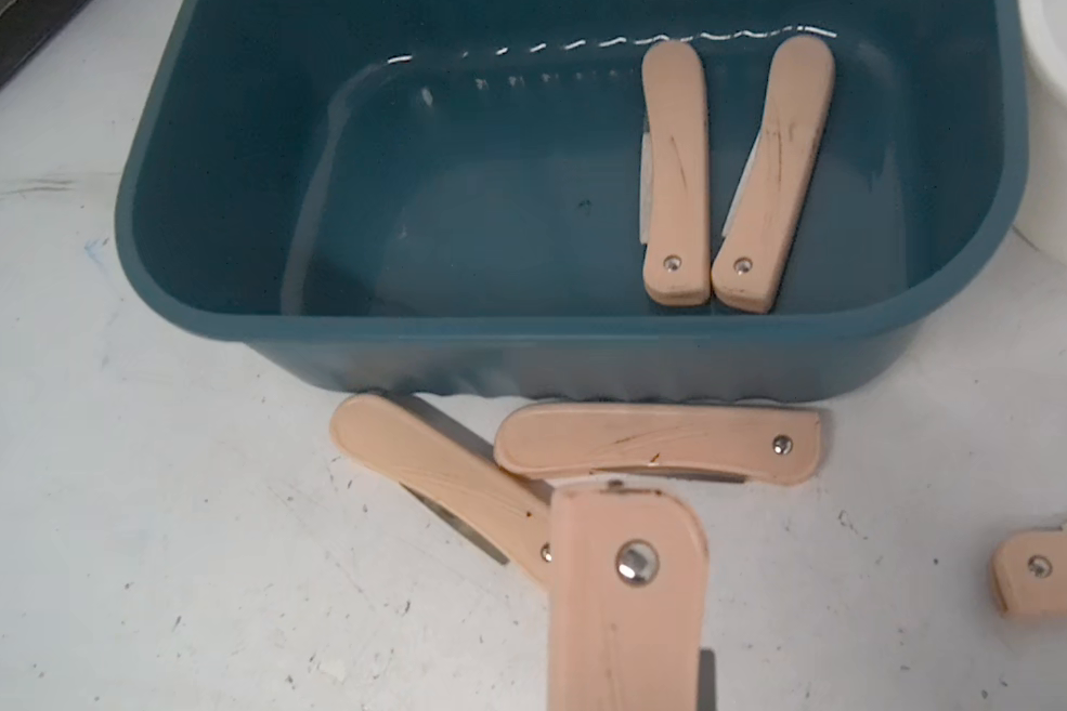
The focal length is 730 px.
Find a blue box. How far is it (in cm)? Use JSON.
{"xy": [576, 363], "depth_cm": 19.5}
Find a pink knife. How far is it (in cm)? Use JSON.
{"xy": [620, 667], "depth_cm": 9.4}
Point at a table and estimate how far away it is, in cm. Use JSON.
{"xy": [14, 656], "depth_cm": 24.1}
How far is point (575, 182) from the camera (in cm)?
26.5
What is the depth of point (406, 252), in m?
0.27
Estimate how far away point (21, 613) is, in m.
0.25
